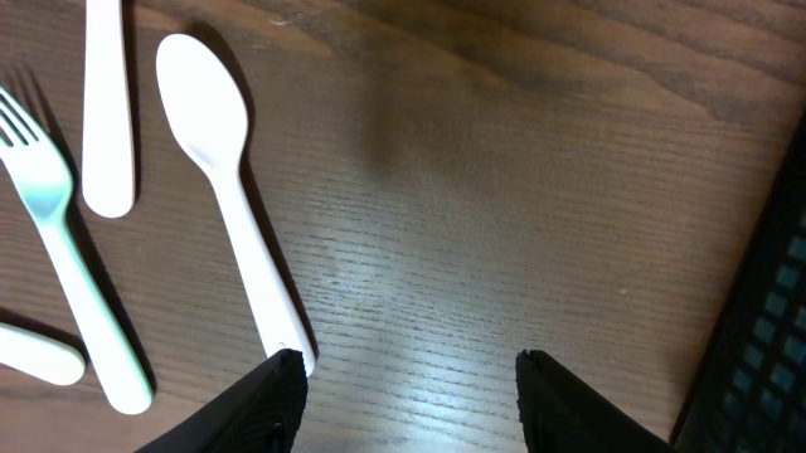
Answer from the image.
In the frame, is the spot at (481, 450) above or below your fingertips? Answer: Below.
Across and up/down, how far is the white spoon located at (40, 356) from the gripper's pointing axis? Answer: Left by 18.0 centimeters; down by 7.3 centimeters.
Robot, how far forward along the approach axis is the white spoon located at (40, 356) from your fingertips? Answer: 8.0 centimeters.
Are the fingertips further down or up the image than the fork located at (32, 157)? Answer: Down.
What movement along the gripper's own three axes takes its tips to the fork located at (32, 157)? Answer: Left by 16.3 centimeters; up by 2.2 centimeters; forward by 10.1 centimeters.
